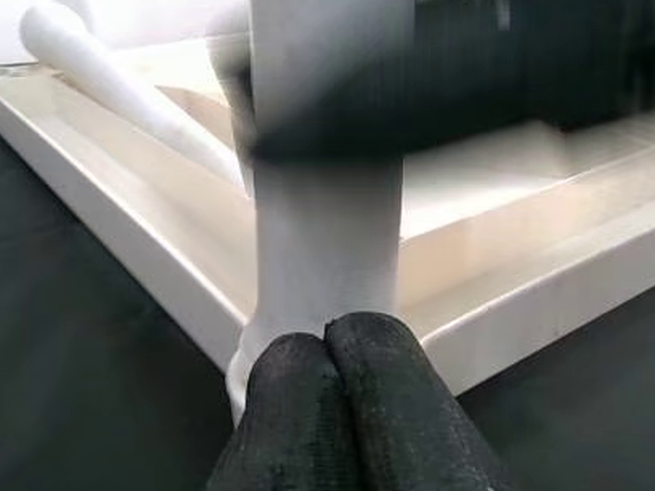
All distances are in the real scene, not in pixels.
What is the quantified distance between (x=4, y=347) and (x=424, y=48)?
19.3 centimetres

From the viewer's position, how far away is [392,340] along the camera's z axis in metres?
0.085

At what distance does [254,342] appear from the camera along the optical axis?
6.00 inches

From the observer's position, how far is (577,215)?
0.946 feet

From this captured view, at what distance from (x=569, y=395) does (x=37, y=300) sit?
8.09 inches

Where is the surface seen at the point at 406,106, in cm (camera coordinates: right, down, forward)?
(1.3, -2.4, 11.6)

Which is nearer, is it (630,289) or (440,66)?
(440,66)

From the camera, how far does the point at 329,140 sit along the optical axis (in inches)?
4.60

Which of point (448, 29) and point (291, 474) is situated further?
point (448, 29)

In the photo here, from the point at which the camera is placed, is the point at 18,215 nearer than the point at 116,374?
No

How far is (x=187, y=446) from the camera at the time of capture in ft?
0.618

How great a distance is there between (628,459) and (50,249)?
0.825ft

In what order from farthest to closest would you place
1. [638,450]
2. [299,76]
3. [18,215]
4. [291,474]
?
[18,215], [638,450], [299,76], [291,474]

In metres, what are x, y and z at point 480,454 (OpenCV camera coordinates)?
(0.015, 0.021, 0.064)

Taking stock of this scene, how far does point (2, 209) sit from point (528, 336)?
27.1cm

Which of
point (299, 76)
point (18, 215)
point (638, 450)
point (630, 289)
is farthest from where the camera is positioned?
point (18, 215)

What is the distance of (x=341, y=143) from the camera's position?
4.61 inches

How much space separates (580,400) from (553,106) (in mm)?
125

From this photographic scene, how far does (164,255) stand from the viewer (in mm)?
218

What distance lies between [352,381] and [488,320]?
132 millimetres

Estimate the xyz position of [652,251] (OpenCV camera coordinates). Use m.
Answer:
(0.122, 0.002, 0.253)

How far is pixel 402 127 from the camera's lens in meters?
0.118

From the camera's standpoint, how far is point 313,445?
64 millimetres
